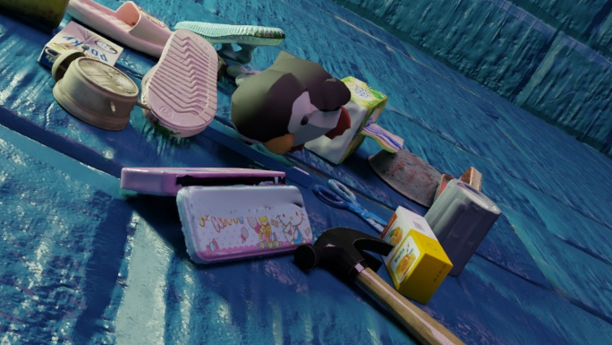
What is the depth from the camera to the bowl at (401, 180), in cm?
137.2
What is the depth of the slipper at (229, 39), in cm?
137.9
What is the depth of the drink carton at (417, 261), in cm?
99.7
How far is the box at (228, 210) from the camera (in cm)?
85.0
